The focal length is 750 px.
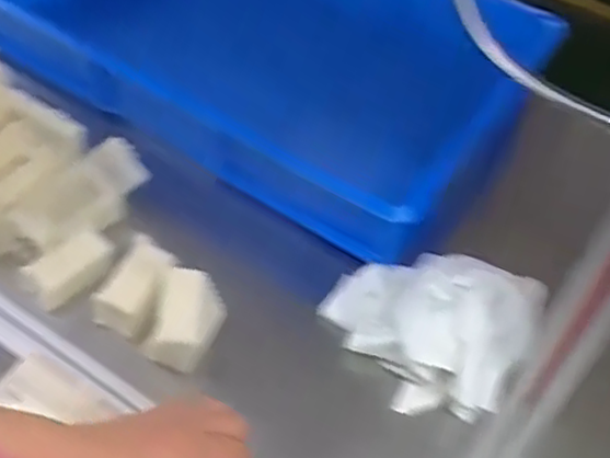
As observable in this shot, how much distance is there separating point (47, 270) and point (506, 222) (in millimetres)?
615

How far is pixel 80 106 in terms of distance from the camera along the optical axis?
865 millimetres

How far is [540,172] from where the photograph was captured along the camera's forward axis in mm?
938

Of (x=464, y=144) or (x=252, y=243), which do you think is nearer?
(x=252, y=243)

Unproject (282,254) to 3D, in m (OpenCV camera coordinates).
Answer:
(-0.025, 0.028, 0.806)

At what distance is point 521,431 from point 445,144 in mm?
518

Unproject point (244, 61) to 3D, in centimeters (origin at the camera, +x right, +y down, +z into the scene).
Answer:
(-9.7, -27.0, 120.1)

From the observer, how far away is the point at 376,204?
67.5 cm

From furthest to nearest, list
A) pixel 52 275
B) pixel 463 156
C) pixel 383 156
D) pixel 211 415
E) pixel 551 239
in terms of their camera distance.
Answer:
1. pixel 383 156
2. pixel 463 156
3. pixel 551 239
4. pixel 52 275
5. pixel 211 415

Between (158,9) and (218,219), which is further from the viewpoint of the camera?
(158,9)

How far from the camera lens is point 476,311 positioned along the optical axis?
668 mm

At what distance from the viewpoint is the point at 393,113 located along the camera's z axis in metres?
1.086

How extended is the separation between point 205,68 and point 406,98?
1.183 feet

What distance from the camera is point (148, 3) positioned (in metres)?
1.248

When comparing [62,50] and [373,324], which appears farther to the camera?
[62,50]

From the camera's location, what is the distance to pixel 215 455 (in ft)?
1.379

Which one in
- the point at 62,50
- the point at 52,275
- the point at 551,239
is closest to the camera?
the point at 52,275

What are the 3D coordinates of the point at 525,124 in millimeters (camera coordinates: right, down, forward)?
(277, -132, 934)

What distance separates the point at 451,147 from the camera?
104.6 centimetres

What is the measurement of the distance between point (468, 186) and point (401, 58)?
0.203m

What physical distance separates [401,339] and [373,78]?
1.739ft

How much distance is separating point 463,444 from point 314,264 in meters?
0.241

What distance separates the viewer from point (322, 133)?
1169 millimetres
